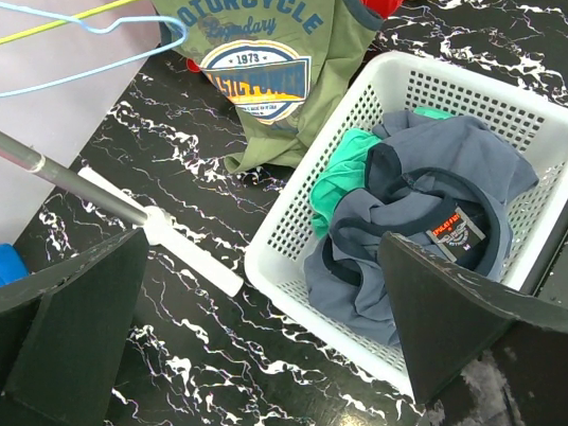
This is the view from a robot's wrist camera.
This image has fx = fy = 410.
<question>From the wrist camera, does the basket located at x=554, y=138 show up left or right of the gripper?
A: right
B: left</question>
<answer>A: right</answer>
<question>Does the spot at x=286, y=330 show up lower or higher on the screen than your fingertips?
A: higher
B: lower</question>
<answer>B: lower</answer>
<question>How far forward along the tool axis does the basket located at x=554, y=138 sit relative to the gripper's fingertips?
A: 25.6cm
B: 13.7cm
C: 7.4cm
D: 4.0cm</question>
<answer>A: 25.6cm</answer>
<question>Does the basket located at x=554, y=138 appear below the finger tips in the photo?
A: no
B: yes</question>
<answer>A: no</answer>
